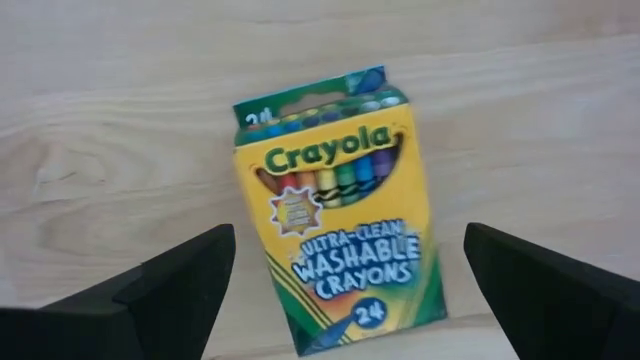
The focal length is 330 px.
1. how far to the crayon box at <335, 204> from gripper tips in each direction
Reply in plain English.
5 millimeters left, 1 millimeter up and 27 millimeters forward, relative to the hand.
